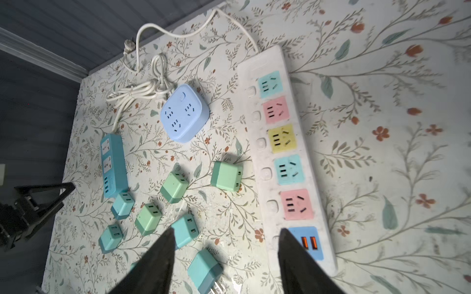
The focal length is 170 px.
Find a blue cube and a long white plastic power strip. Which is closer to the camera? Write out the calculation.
Blue cube: at (111, 236), depth ≈ 38.2 cm
Long white plastic power strip: at (288, 192), depth ≈ 21.9 cm
Compare the depths: 21.9 < 38.2
Closer to the camera: long white plastic power strip
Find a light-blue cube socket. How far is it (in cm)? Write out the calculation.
Position in the image: (185, 109)
Opposite edges: (166, 133), (200, 96)
Apparent size = sqrt((200 - 166)^2 + (133 - 96)^2) = 50 px
Real size ≈ 10.2 cm
Distance from the camera = focal length * real size / apparent size = 170 * 10.2 / 50 = 34.7 cm
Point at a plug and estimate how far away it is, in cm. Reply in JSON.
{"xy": [205, 270], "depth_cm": 25.8}
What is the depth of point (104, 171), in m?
0.431
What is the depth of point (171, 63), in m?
0.429
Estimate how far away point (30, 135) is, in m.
0.570
